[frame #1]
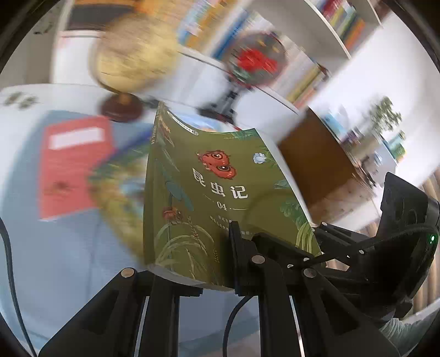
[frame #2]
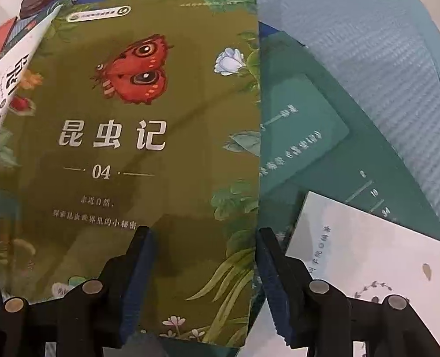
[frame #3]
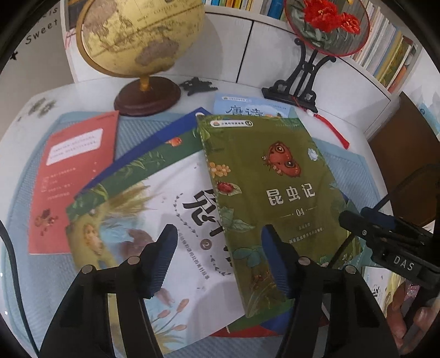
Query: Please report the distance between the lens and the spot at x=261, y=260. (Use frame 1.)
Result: Roughly 0.075 metres
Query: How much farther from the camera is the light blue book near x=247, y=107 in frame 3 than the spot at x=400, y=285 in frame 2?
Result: 0.156 metres
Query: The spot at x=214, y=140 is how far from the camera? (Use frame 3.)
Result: Roughly 0.177 metres
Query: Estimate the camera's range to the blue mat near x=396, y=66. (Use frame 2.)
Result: Roughly 0.156 metres
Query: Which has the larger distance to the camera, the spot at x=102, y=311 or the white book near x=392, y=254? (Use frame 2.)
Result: The white book near x=392, y=254
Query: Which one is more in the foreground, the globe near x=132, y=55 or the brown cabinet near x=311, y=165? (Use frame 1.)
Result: The globe
